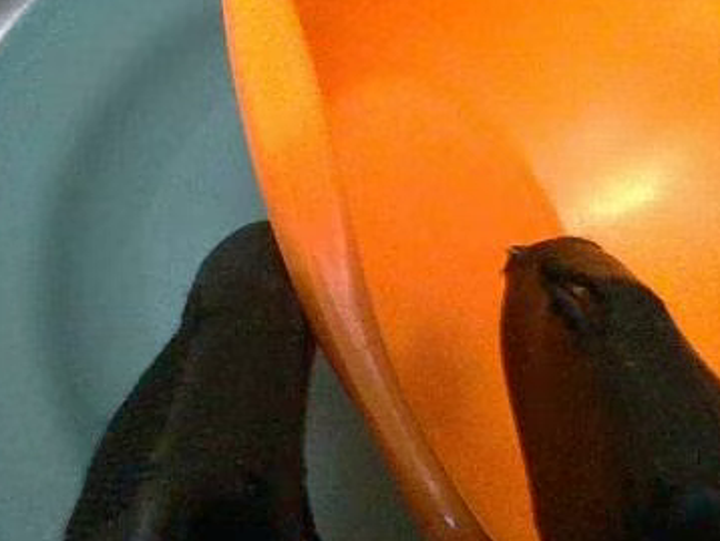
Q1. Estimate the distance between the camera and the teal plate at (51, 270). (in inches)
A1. Close to 7.1 inches.

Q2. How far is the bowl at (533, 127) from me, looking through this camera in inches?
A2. I'd say 6.9 inches.

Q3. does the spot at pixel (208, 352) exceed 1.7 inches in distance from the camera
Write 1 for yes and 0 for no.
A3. 1

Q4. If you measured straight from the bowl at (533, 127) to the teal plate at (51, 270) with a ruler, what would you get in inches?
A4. Best guess: 4.4 inches.

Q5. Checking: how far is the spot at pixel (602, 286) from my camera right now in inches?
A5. It's roughly 3.2 inches from the lens.

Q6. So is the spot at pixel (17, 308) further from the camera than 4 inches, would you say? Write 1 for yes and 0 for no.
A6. 1

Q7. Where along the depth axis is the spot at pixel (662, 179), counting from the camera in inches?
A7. 7.1 inches, roughly.

